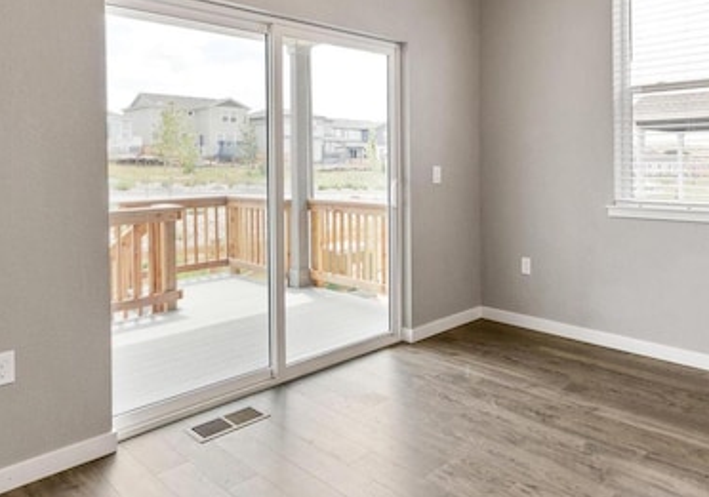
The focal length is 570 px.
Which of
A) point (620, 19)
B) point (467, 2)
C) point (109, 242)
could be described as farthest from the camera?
point (467, 2)

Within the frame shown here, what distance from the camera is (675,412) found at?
2697mm

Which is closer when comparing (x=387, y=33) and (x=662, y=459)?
(x=662, y=459)

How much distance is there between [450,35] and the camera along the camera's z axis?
3.98 m

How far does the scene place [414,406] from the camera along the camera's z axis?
2.97 meters

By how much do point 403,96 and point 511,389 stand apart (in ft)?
6.57

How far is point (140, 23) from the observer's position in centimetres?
276

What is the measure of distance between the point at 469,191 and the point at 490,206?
0.67ft

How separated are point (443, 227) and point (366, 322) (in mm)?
866

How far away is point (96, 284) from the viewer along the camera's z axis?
2651 mm

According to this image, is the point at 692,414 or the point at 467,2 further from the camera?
the point at 467,2

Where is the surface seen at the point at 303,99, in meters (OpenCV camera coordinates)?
(-0.29, -0.90, 3.43)

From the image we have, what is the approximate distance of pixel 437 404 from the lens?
117 inches

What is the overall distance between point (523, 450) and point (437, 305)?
5.71 ft

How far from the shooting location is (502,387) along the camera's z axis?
313cm

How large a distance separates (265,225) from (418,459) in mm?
1492

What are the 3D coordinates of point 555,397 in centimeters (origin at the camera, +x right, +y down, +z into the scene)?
(107, 78, 297)

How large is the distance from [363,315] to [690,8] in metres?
2.84

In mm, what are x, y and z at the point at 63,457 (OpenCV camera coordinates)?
(-1149, 833, 2613)

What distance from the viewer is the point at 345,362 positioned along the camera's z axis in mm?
3657

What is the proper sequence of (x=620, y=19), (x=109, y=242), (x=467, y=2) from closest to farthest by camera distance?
(x=109, y=242), (x=620, y=19), (x=467, y=2)

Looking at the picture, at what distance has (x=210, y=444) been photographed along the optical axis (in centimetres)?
272

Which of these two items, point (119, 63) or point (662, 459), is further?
point (119, 63)
